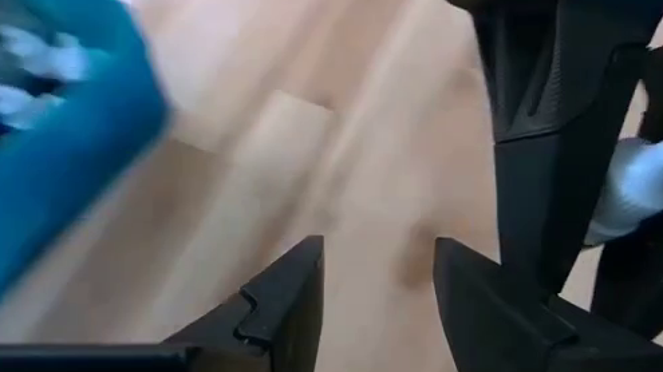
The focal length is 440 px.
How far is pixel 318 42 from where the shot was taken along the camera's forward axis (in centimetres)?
26.5

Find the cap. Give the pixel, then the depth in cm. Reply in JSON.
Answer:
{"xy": [647, 181], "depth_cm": 9.3}

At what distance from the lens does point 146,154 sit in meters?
0.238

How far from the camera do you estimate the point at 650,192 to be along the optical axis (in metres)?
0.093

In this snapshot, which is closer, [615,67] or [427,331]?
[615,67]

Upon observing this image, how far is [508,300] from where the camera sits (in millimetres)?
72

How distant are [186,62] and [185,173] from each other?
0.073m

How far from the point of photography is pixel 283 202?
22.5 cm

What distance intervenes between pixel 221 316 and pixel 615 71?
85 millimetres

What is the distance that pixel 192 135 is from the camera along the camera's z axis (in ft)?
0.790

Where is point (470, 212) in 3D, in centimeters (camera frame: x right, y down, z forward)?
(7.2, 1.3, 22.2)

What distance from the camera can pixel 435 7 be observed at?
0.274 meters

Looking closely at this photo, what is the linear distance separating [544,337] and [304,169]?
18.0 cm

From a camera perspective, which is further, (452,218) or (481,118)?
(481,118)

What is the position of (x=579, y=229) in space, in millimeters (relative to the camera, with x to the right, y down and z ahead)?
(55, 10, 94)

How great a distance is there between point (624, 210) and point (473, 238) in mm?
123

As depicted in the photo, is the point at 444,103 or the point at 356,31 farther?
the point at 356,31

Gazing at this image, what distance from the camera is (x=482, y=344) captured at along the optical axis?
0.259 ft
